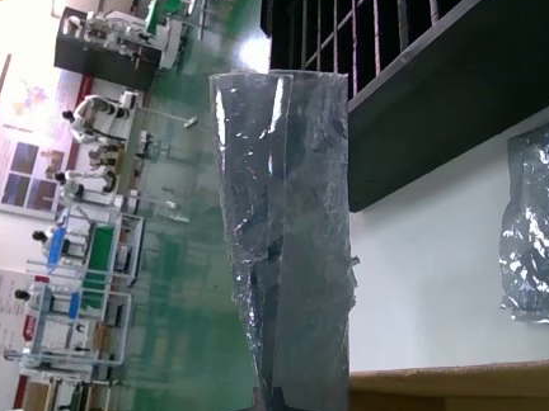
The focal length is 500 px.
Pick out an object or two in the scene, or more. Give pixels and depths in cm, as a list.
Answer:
- packaging [285, 226]: 17.5 cm

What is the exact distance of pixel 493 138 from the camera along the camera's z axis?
48.2 centimetres

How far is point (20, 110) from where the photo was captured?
667.8 centimetres

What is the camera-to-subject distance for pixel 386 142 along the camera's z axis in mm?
488

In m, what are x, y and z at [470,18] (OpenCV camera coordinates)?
(0.128, -0.122, 0.335)

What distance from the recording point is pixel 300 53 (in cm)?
63.8

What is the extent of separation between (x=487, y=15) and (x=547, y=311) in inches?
8.38

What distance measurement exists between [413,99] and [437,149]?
97 mm

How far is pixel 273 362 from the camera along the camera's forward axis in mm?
165

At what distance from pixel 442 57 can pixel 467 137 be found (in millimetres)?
127

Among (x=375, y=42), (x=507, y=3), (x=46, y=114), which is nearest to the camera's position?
(x=507, y=3)

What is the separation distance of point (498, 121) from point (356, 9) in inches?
7.47

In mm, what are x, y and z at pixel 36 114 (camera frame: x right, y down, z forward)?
(-3280, -1249, 6719)

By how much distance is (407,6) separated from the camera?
45.1 cm

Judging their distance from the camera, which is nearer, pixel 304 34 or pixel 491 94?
pixel 491 94

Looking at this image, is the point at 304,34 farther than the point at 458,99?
Yes

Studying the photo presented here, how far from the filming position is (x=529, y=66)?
1.237 ft

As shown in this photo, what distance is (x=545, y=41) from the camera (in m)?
0.352
